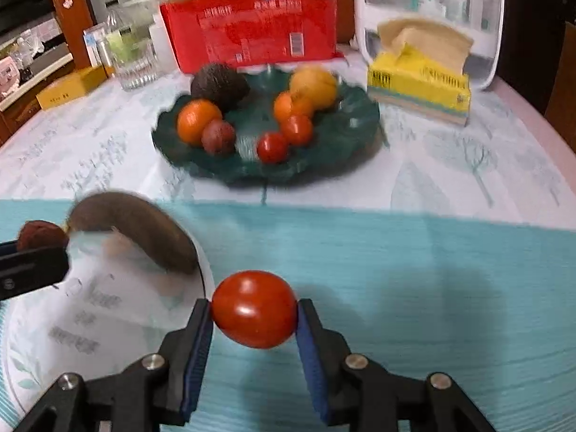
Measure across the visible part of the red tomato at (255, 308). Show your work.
Actual size ≈ 3.2 cm
Opposite edges: (255, 270), (255, 348)
Size in pixels = 348 - 270 = 78 px
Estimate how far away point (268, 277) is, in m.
0.115
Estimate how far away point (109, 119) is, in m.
0.395
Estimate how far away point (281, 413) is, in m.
0.130
